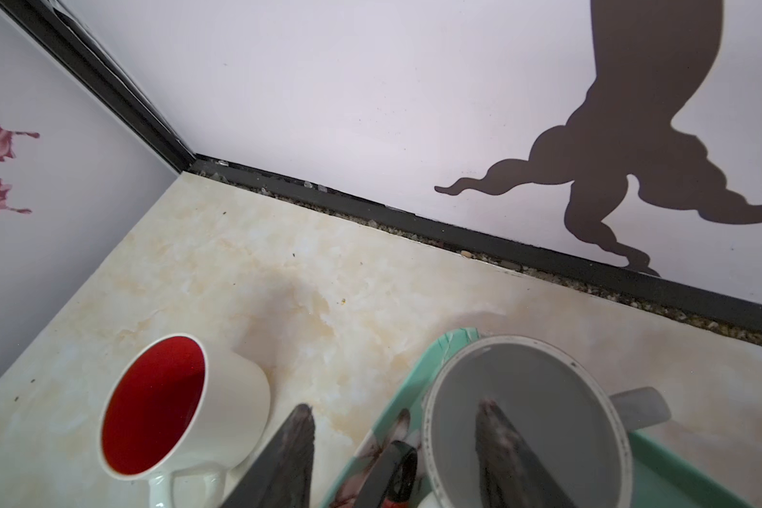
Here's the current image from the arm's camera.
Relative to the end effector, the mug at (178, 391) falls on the left.
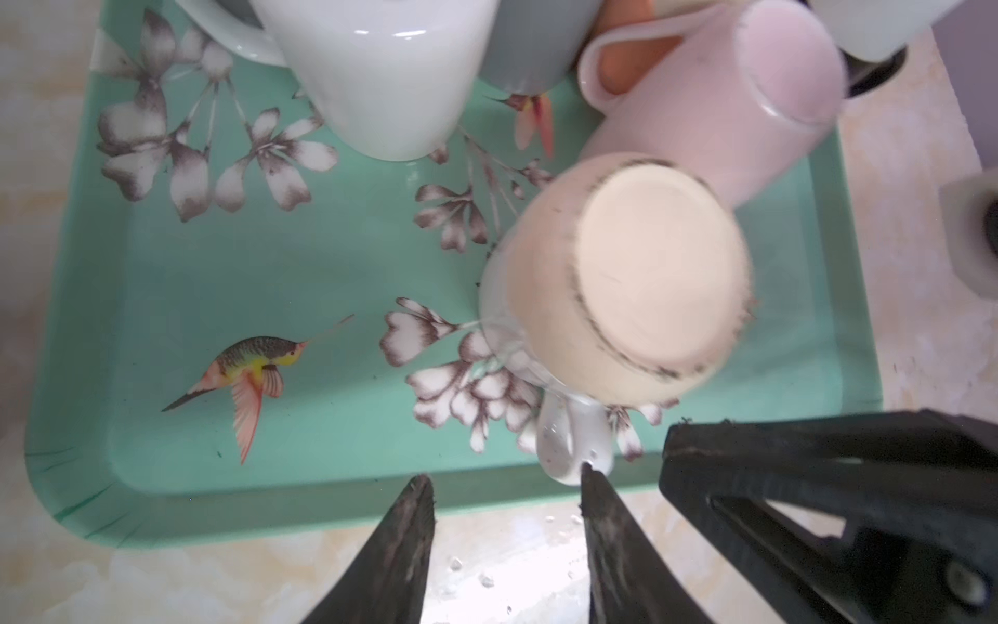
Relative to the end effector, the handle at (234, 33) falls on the left.
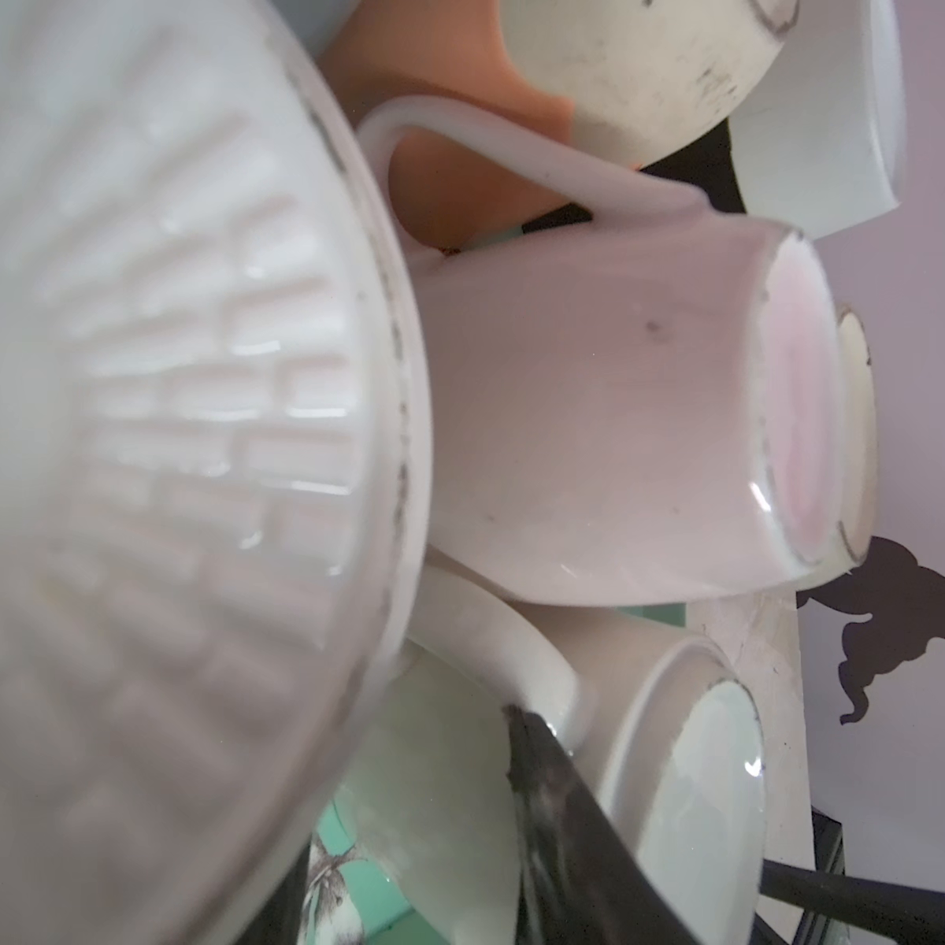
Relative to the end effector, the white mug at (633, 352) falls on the right.
